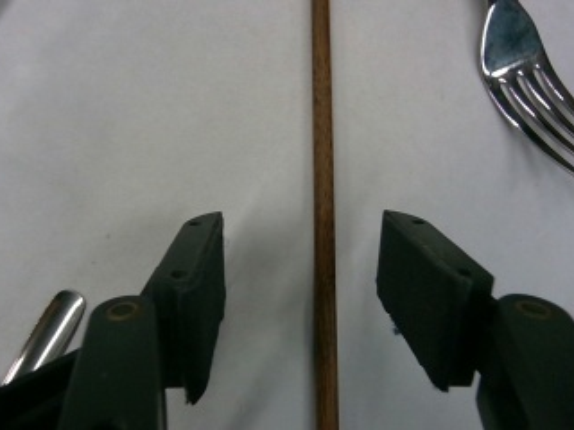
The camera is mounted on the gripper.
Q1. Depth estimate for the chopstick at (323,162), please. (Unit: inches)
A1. 4.9

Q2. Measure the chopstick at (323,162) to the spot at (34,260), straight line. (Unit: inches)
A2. 3.8

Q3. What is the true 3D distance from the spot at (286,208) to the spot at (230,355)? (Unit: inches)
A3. 2.0

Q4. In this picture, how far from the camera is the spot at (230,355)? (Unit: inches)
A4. 4.8

